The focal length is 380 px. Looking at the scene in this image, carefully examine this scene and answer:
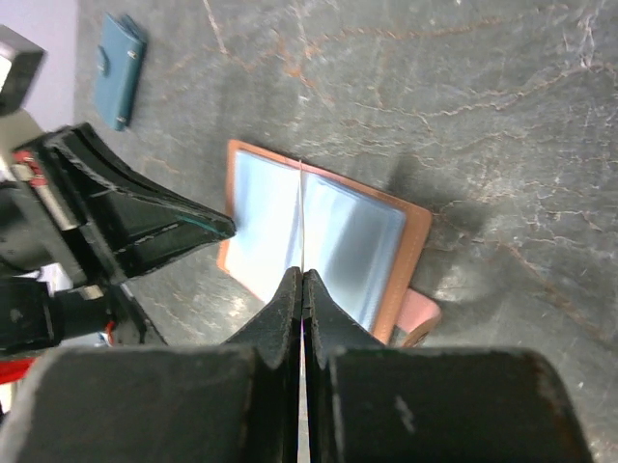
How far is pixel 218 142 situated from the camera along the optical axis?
0.997ft

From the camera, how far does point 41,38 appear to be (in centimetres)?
56.4

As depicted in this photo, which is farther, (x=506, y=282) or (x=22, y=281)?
(x=22, y=281)

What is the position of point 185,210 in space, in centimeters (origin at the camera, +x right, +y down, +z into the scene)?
(-8.1, -1.5, 25.2)

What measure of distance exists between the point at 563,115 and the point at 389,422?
155 millimetres

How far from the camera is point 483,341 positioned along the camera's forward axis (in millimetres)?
169

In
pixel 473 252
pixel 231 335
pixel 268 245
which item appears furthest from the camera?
pixel 231 335

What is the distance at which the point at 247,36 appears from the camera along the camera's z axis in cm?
26.7

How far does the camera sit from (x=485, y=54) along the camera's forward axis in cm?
15.9

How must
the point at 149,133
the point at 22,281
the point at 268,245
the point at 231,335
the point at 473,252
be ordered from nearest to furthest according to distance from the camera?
the point at 473,252 < the point at 268,245 < the point at 231,335 < the point at 149,133 < the point at 22,281

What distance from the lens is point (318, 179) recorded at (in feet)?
0.727

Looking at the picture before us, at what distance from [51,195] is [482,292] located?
0.231 metres

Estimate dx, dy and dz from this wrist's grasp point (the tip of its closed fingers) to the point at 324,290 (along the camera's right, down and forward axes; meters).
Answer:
(0.008, 0.001, -0.031)

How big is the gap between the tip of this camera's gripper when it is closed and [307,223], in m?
0.082

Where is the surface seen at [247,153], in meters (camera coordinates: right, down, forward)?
(-0.041, -0.054, 0.257)

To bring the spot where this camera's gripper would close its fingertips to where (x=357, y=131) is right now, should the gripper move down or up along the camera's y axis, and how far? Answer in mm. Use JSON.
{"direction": "up", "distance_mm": 73}

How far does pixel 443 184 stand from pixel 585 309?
0.245 feet

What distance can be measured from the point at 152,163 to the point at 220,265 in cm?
16.0

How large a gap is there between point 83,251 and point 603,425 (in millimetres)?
273

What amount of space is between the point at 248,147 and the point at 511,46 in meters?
0.164

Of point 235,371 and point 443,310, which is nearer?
point 235,371

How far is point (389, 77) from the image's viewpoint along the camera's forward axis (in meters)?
0.192

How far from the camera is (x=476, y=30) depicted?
0.160 meters

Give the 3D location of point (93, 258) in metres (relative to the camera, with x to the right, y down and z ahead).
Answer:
(-0.135, 0.016, 0.237)

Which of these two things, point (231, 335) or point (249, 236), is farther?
point (231, 335)

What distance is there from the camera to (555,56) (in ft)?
0.464

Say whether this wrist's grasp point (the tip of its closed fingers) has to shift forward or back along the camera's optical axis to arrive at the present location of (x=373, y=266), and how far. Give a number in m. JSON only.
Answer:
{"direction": "forward", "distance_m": 0.051}
